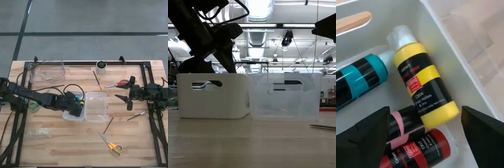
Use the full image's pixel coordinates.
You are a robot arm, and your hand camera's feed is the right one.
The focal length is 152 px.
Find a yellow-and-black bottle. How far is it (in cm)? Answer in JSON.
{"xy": [422, 84], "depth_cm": 13.2}
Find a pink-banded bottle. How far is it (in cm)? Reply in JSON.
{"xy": [402, 120], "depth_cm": 14.5}
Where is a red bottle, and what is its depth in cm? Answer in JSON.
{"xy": [421, 149], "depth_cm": 14.8}
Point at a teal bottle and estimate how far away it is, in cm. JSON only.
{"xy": [344, 86], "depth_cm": 13.1}
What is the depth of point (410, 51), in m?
0.138
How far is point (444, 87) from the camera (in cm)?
13.6
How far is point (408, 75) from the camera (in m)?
0.137
